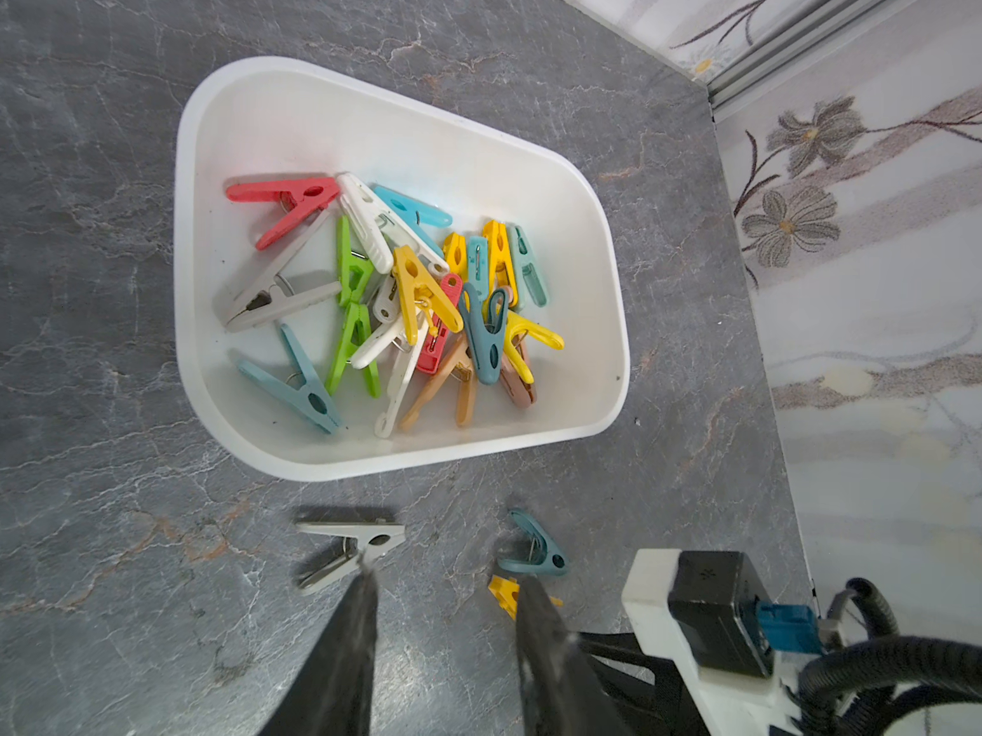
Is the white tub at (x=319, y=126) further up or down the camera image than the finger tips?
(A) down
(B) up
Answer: B
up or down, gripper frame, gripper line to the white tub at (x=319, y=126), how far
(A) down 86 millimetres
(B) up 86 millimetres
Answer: B
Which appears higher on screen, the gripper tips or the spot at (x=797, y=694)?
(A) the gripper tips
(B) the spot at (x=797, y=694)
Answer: A
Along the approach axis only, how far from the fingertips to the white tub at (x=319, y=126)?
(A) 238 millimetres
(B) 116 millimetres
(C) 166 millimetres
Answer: C
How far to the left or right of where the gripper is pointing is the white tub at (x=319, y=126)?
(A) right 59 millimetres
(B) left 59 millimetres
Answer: B
